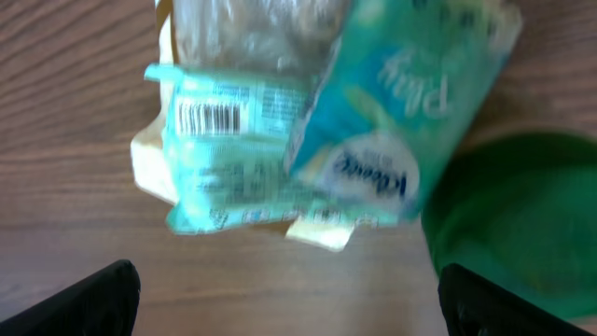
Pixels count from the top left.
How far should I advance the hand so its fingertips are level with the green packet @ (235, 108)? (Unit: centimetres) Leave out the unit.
4.8
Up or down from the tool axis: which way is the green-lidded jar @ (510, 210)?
up
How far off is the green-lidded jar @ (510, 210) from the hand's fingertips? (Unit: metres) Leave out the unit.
0.069
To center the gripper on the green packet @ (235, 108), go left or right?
left
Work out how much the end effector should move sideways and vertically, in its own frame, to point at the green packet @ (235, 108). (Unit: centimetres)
left 2.4, then up 4.2
